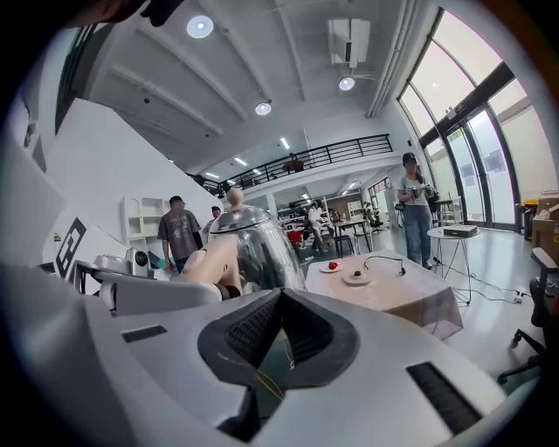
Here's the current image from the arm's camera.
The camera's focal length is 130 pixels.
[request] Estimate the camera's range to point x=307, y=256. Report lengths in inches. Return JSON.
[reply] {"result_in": 140.9}
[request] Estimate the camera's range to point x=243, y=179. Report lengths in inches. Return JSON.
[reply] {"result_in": 228.3}
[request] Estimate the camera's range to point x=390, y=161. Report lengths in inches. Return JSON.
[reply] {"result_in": 146.0}
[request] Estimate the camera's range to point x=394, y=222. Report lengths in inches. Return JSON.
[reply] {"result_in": 166.7}
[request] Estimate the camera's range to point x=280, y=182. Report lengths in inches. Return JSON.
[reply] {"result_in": 191.2}
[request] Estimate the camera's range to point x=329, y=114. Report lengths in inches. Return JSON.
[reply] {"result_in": 177.8}
